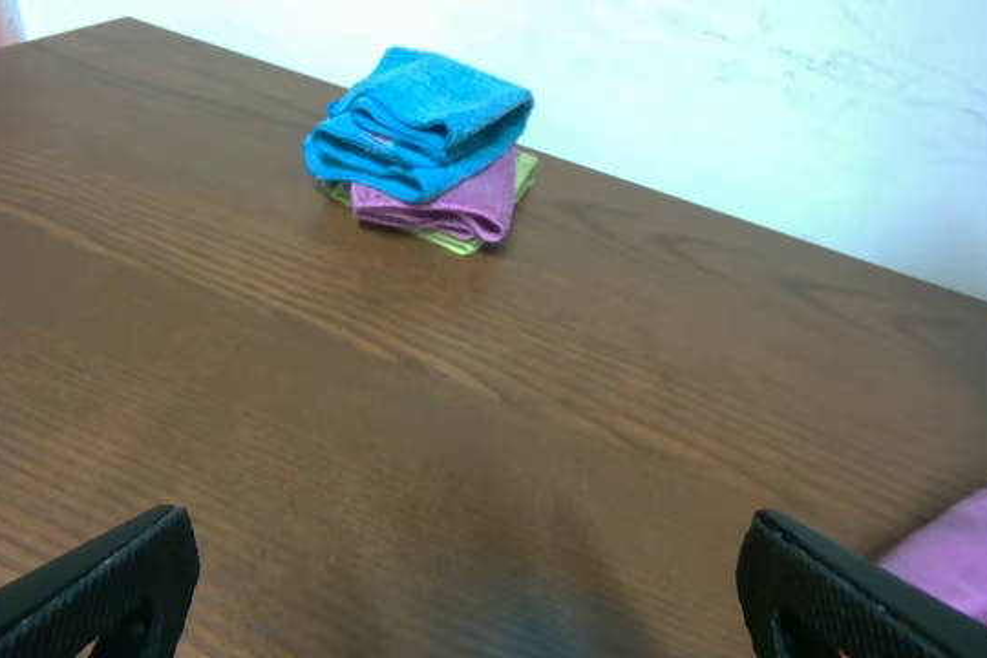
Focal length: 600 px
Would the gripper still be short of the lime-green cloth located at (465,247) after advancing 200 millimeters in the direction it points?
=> Yes.
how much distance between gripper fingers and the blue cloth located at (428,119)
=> Around 335 millimeters.
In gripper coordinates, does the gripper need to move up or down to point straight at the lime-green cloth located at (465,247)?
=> Down.
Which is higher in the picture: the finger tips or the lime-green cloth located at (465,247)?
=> The lime-green cloth located at (465,247).
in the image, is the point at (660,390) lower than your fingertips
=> No.
